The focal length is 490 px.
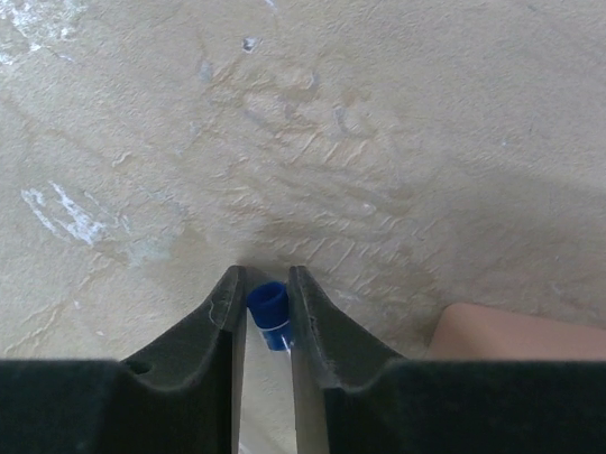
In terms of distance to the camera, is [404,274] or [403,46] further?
[404,274]

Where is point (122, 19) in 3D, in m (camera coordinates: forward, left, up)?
(0.126, 0.048, 0.055)

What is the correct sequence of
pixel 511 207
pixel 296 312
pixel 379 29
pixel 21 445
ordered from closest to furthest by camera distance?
pixel 21 445 < pixel 296 312 < pixel 379 29 < pixel 511 207

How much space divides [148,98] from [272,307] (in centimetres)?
7.0

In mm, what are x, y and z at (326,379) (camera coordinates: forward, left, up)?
(65, -3, -20)

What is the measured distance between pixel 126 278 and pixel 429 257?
0.096 m

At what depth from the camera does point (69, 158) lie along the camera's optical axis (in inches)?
5.30

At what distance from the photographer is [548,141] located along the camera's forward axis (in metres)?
0.153

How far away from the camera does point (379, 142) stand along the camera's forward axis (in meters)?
0.146

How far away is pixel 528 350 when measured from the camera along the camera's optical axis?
0.494 ft

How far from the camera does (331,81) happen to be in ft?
0.454

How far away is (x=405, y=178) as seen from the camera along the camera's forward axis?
15.0cm

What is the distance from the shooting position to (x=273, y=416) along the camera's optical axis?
17.1 cm

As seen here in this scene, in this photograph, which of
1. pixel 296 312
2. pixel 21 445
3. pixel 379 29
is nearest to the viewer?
pixel 21 445

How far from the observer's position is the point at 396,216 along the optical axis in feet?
0.504

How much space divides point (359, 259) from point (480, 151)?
0.161ft

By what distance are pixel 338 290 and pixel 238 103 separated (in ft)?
0.219

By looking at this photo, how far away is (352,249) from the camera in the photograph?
0.155 metres

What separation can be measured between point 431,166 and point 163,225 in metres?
0.083

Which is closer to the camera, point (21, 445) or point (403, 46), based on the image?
point (21, 445)

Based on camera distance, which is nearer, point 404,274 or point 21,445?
point 21,445

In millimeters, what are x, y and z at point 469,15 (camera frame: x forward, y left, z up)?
(138, -46, 59)

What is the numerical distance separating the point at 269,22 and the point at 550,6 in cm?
7.9
